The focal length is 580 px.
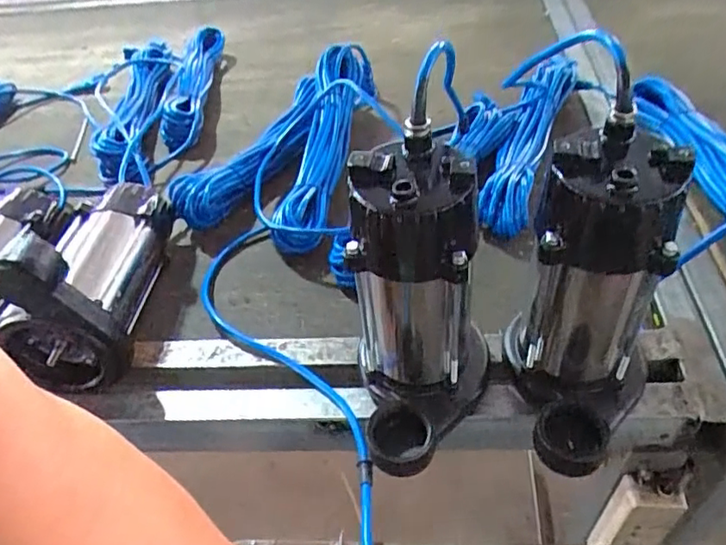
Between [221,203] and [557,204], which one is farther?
[221,203]

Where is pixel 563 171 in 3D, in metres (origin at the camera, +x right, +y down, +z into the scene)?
(0.135, -0.068, 0.390)

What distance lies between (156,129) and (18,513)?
0.79 metres

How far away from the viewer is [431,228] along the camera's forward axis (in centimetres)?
38.1

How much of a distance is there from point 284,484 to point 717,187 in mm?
1105

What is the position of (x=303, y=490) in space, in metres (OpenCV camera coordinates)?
(-0.140, 0.515, 1.367)

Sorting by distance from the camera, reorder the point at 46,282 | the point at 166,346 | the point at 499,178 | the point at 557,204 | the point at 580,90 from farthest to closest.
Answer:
1. the point at 580,90
2. the point at 499,178
3. the point at 166,346
4. the point at 46,282
5. the point at 557,204

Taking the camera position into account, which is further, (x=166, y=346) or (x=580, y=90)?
(x=580, y=90)

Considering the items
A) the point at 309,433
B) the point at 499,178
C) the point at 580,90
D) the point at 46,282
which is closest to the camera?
the point at 46,282

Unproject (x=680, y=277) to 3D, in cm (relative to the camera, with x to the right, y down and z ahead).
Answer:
(30.6, 0.5, 55.7)

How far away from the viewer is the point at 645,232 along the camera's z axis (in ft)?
1.24

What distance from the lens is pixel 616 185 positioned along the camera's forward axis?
1.193 ft

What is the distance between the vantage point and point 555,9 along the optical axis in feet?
4.19

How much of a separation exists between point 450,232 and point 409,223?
0.090 ft

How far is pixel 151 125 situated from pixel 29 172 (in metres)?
0.19

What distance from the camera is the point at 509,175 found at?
677 millimetres

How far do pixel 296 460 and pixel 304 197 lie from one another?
2.817 feet

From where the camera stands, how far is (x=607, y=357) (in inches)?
18.43

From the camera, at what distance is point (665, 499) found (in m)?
0.56

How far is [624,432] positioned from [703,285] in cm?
16.6

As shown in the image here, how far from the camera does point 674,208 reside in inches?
14.50

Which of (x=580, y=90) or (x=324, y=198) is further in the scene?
(x=580, y=90)

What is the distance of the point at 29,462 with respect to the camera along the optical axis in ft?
0.75
